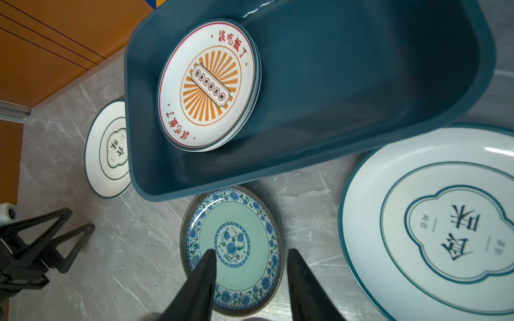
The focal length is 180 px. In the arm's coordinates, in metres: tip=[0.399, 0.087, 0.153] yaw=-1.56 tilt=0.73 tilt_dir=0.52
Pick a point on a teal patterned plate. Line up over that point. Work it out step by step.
Teal patterned plate: pixel (232, 247)
Spot straight below the gripper: (295, 216)
Error right in the picture: about -0.085 m
Error up in the picture: about -0.042 m
Picture right, in the arm's axes = (cos(yaw), sin(yaw)) = (cos(-1.56), sin(-1.56)) = (0.011, -1.000)
Picture up, in the arm's axes = (-sin(yaw), cos(yaw)) = (1.000, 0.011)
Move = error right * picture right + error up * picture up = -0.085 * (0.011, -1.000) + (-0.042) * (1.000, 0.011) = (-0.043, 0.085) m
New position = tip + move = (0.399, 0.087) + (-0.043, 0.085) = (0.356, 0.172) m
Distance to move = sqrt((-0.043)^2 + 0.085^2) = 0.095 m
Lined up before the move (within 0.02 m)? 0.095 >= 0.02, so no
